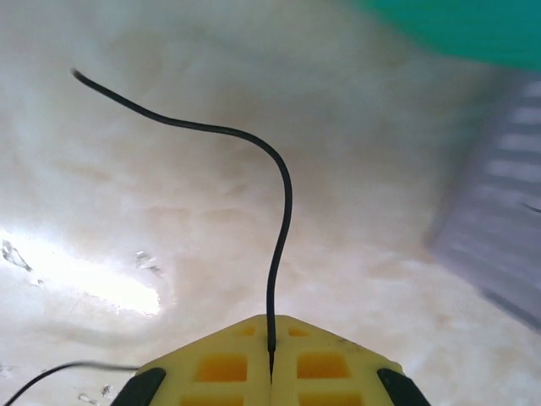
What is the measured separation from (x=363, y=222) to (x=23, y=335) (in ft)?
0.57

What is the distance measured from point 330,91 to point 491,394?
271 millimetres

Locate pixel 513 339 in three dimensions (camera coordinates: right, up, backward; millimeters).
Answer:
(186, -102, -252)

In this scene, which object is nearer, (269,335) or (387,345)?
(269,335)

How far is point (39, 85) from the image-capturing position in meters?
0.13

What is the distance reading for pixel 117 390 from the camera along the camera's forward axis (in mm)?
168

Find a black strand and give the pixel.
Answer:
(288, 194)

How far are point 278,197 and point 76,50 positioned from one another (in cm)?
10.5

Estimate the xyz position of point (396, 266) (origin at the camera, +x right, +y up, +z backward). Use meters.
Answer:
(0.076, -0.036, -0.201)

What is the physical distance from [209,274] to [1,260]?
0.09 m

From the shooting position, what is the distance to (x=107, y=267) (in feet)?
0.50

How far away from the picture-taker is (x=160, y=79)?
0.456ft

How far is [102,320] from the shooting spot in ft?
0.52

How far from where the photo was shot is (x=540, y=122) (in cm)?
20.2

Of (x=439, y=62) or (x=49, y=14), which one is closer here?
(x=49, y=14)

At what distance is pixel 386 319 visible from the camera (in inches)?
8.23

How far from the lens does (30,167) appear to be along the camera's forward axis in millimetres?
133

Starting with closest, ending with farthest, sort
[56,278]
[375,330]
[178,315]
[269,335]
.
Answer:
[269,335] → [56,278] → [178,315] → [375,330]
